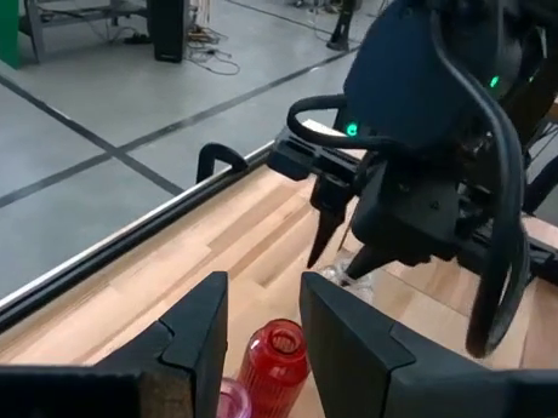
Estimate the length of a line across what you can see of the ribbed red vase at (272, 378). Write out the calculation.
Real size ≈ 5.3 cm
Edge pixels: (238, 378), (305, 378)
Size in pixels = 305 − 238 = 67 px
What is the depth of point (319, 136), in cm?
28.1
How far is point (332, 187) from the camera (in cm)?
28.1
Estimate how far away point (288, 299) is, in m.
0.536
